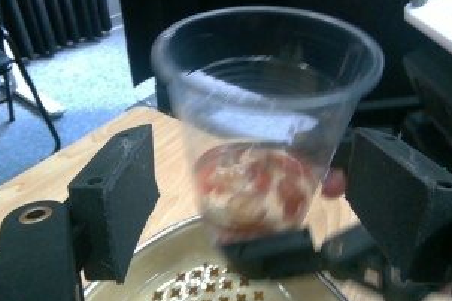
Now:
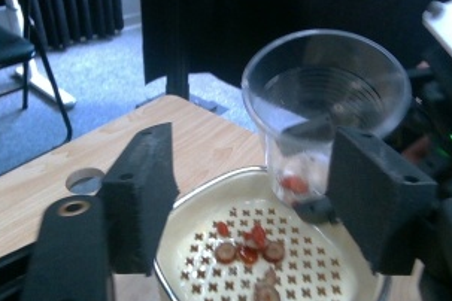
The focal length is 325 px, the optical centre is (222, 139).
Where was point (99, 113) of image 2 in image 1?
[88, 120]
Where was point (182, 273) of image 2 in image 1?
out of view
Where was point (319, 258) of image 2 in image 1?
out of view
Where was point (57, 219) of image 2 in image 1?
on the gripper
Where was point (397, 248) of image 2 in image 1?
on the gripper
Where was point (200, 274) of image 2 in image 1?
out of view
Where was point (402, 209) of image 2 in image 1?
on the gripper
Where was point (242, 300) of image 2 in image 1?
out of view
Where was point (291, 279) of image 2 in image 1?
out of view
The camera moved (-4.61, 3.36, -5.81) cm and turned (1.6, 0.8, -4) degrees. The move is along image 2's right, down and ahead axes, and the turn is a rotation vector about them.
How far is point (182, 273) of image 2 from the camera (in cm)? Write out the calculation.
Same point in image 1: out of view, so can't triangulate
Estimated depth ≈ 22.4 cm
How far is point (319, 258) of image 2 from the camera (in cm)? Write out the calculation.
Same point in image 1: out of view, so can't triangulate
Estimated depth ≈ 24.4 cm
